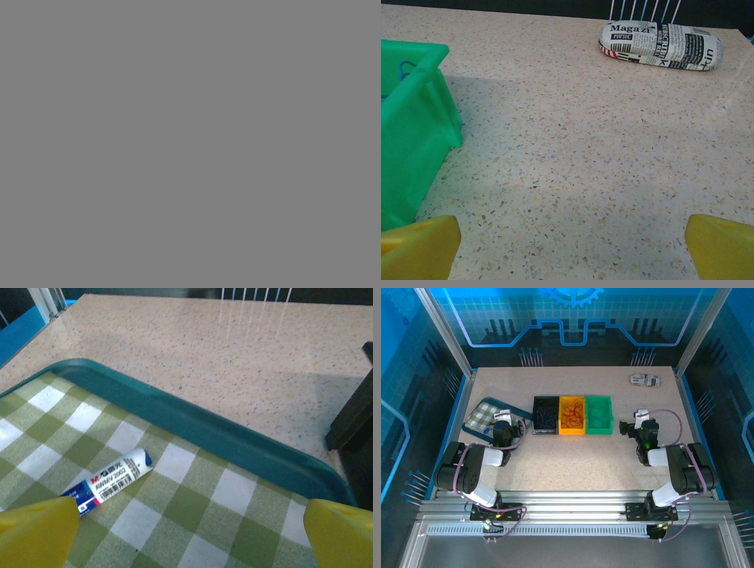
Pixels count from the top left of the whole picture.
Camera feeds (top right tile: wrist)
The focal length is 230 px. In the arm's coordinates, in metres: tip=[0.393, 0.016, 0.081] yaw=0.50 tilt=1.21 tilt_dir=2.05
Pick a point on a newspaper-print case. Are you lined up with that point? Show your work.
Newspaper-print case: at (661, 45)
Going straight down, the gripper lands at: (564, 271)
Error right in the image ≈ 0.117 m
Error up in the image ≈ 0.248 m
Image right, in the arm's axes = (cos(yaw), sin(yaw)) = (cos(0.50), sin(0.50)) = (0.878, 0.479)
Image up, in the arm's axes = (-sin(yaw), cos(yaw)) = (-0.479, 0.878)
Move = error right * image right + error up * image up = 0.117 * (0.878, 0.479) + 0.248 * (-0.479, 0.878) = (-0.016, 0.274) m
Goal = tip + move = (0.393, 0.016) + (-0.016, 0.274) = (0.377, 0.290) m
Distance to move = sqrt((-0.016)^2 + 0.274^2) = 0.274 m
Lined up (within 0.02 m)? 0.274 >= 0.02, so no
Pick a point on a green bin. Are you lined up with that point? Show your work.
Green bin: at (416, 128)
Going straight down, the gripper lands at: (564, 271)
Error right in the image ≈ -0.099 m
Error up in the image ≈ 0.068 m
Image right, in the arm's axes = (cos(yaw), sin(yaw)) = (cos(0.50), sin(0.50)) = (0.878, 0.479)
Image up, in the arm's axes = (-sin(yaw), cos(yaw)) = (-0.479, 0.878)
Move = error right * image right + error up * image up = -0.099 * (0.878, 0.479) + 0.068 * (-0.479, 0.878) = (-0.119, 0.012) m
Goal = tip + move = (0.393, 0.016) + (-0.119, 0.012) = (0.274, 0.028) m
Distance to move = sqrt((-0.119)^2 + 0.012^2) = 0.120 m
Lined up (within 0.02 m)? 0.120 >= 0.02, so no
